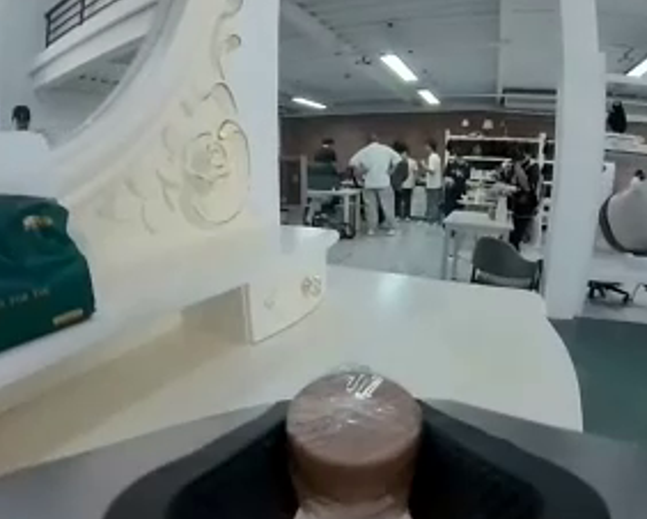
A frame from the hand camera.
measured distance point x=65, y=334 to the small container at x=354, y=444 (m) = 0.2
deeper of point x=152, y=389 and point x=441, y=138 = point x=441, y=138
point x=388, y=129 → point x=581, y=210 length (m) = 3.3
